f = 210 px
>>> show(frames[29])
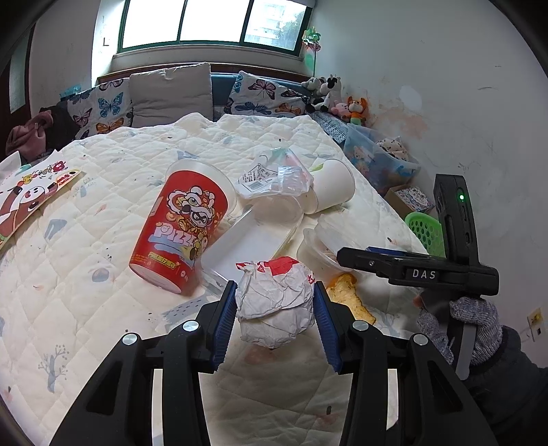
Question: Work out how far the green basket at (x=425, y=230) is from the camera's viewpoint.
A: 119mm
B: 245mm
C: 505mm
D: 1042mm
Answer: C: 505mm

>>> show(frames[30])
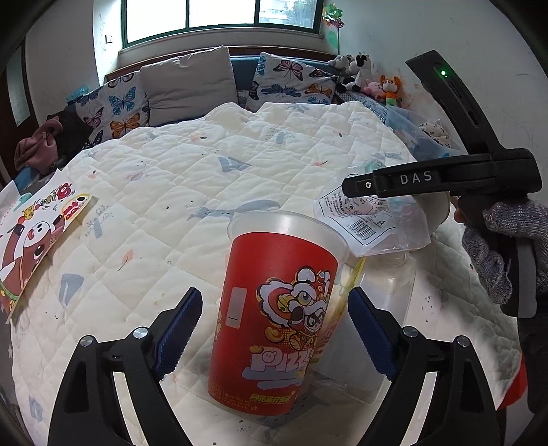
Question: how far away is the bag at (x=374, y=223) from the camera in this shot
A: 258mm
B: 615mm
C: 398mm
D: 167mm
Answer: D: 167mm

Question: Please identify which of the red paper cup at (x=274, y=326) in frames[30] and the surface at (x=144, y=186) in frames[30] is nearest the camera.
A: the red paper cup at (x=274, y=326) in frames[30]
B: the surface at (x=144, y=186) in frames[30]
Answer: A: the red paper cup at (x=274, y=326) in frames[30]

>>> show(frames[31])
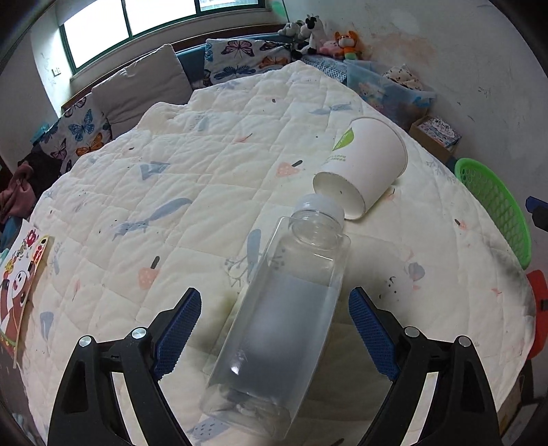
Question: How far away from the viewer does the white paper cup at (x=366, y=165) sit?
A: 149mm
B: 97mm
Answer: A: 149mm

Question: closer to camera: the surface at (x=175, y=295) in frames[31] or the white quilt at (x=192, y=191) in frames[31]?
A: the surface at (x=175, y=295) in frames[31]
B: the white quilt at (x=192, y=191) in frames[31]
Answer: A: the surface at (x=175, y=295) in frames[31]

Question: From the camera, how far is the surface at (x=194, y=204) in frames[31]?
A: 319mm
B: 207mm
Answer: B: 207mm

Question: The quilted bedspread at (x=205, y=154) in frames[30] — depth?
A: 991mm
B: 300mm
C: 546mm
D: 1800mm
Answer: B: 300mm

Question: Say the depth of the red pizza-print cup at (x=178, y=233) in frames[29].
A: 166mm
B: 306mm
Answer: A: 166mm

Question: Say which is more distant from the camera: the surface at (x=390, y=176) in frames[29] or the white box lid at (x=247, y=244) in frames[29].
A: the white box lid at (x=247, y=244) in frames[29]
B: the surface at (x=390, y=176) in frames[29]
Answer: B: the surface at (x=390, y=176) in frames[29]

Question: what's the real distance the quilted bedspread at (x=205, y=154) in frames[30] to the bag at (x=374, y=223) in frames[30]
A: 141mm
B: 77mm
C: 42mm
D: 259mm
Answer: D: 259mm

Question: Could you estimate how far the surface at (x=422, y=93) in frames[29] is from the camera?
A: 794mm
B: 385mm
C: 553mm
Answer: A: 794mm

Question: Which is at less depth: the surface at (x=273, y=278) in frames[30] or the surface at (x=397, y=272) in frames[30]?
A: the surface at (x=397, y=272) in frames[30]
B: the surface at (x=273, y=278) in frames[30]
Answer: B: the surface at (x=273, y=278) in frames[30]

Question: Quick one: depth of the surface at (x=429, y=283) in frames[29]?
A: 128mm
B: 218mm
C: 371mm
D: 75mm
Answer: A: 128mm

